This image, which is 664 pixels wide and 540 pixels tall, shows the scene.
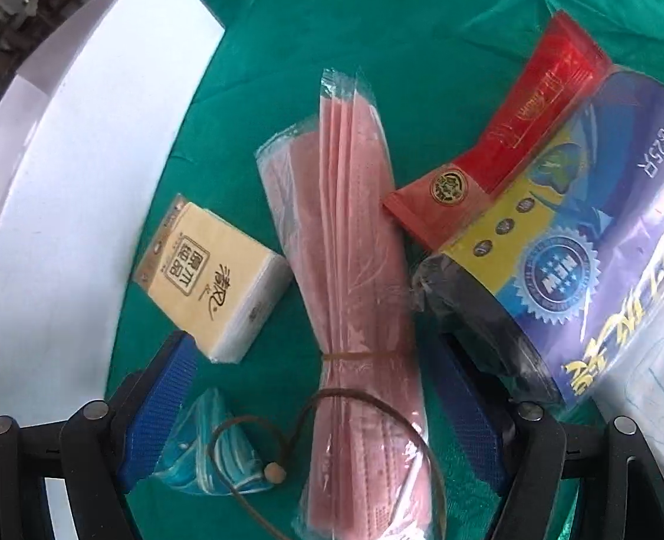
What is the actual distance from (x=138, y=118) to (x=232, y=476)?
0.202 m

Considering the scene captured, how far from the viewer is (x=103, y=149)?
0.539ft

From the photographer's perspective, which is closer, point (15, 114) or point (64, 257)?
point (64, 257)

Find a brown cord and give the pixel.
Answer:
(375, 396)

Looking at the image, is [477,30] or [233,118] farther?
[233,118]

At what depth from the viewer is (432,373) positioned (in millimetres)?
110

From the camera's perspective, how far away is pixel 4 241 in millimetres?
118

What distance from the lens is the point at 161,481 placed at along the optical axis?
0.155 metres

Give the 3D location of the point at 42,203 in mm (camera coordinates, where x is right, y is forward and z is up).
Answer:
(-141, 134, 30)

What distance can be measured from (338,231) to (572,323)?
0.079 m

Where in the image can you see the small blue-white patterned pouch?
[209,445]

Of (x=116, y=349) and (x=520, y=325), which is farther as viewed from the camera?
(x=116, y=349)

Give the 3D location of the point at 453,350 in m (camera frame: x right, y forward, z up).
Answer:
(0.034, 0.098, -0.023)

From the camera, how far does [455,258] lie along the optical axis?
86mm

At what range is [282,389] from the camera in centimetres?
14.7

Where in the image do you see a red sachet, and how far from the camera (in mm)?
(510, 132), 115 mm

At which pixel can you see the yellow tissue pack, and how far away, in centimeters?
(215, 274), 14.3 centimeters

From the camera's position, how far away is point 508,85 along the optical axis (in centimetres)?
14.3

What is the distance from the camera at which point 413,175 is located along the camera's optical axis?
15.1 cm

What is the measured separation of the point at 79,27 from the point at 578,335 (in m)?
0.387

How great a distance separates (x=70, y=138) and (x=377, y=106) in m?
0.161
